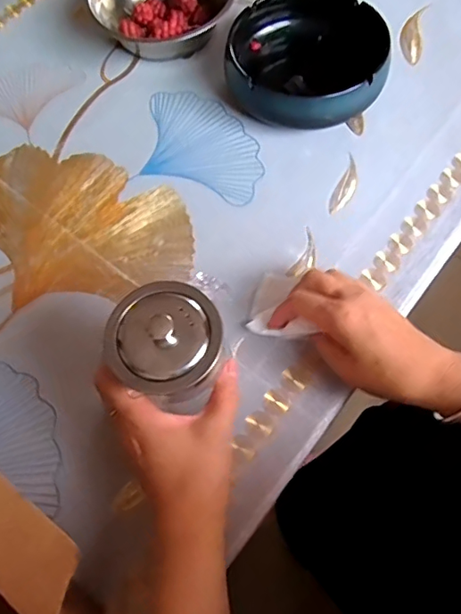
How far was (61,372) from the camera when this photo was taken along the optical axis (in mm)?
429

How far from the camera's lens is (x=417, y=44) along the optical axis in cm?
57.0

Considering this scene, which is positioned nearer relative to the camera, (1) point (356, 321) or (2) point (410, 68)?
(1) point (356, 321)

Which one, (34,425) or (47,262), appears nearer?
(34,425)

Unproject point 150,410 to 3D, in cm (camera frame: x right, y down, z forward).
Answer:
(-5.3, 6.8, 33.8)

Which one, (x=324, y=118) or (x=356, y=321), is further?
(x=324, y=118)

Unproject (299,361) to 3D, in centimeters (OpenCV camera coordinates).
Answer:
(5.7, 4.5, 42.9)

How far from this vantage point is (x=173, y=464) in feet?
1.078

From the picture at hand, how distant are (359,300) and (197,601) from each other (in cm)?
22.5

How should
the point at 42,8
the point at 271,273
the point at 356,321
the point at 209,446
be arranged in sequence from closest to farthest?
1. the point at 209,446
2. the point at 356,321
3. the point at 271,273
4. the point at 42,8

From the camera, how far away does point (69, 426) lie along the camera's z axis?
41.1cm

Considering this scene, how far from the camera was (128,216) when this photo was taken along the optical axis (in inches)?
19.33

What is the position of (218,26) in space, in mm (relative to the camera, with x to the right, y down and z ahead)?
(-13, -331, 592)

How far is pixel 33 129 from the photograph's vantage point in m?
0.539

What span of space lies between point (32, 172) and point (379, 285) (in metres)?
0.359

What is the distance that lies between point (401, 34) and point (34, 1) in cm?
45.2

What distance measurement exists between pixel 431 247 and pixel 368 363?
161 mm

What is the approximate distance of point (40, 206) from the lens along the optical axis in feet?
1.638

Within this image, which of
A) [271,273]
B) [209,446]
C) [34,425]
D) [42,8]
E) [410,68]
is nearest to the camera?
[209,446]

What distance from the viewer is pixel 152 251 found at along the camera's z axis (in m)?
0.474

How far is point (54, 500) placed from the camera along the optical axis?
38.7 centimetres

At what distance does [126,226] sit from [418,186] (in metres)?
0.282
